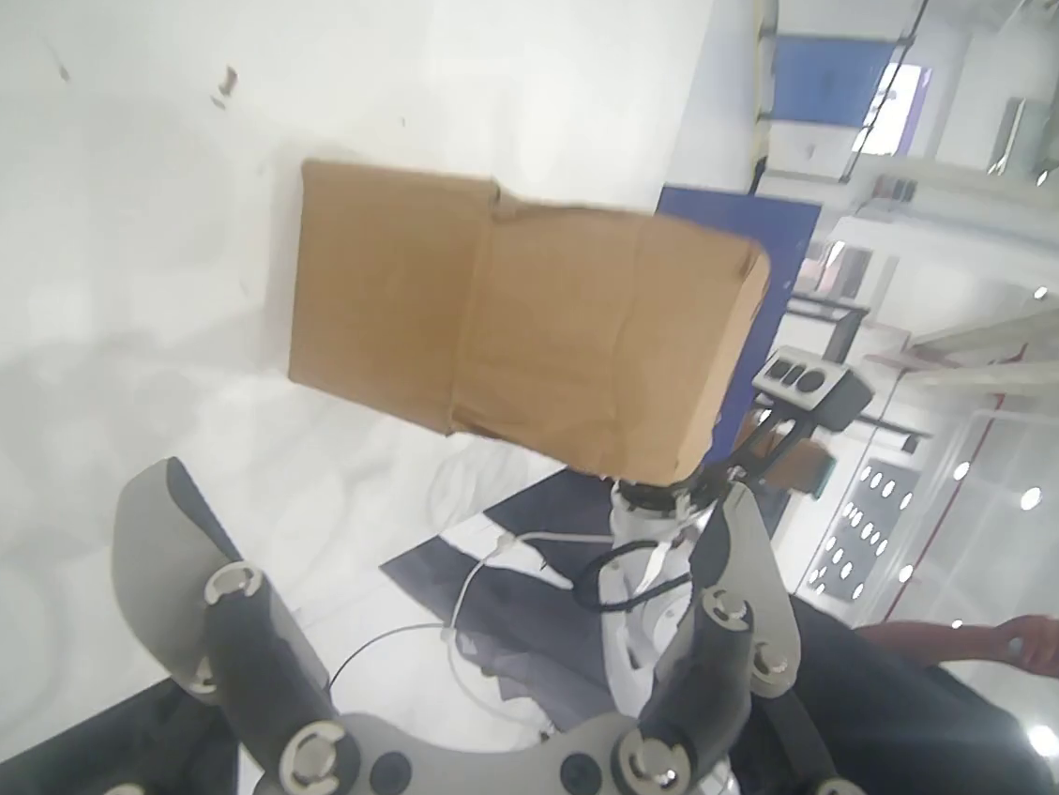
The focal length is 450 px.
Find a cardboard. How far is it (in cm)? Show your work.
Position in the image: (448, 304)
Edge pixels: (492, 434), (538, 205)
Apparent size = sqrt((538 - 492)^2 + (434 - 205)^2) = 234 px
Physical size: about 6.6 cm
Distance from the camera = focal length * physical size / apparent size = 450 * 6.6 / 234 = 12.7 cm
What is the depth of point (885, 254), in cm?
463.7
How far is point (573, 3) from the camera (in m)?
0.260
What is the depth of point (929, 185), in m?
4.064
